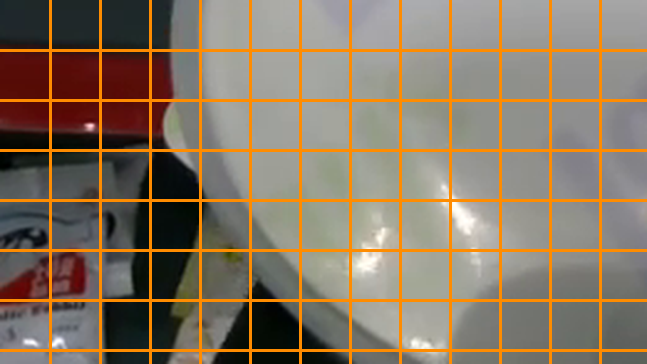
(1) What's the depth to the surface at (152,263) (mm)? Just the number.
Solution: 792
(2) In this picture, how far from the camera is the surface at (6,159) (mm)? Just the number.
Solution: 862
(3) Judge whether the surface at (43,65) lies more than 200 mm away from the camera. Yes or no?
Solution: Yes.
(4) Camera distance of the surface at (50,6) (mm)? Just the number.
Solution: 410
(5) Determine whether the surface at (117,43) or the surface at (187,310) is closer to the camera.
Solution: surface at (117,43)
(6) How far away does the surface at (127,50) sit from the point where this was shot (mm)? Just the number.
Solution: 379
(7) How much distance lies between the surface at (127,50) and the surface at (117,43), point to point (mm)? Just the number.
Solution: 10
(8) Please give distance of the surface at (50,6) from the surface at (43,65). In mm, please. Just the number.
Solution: 43
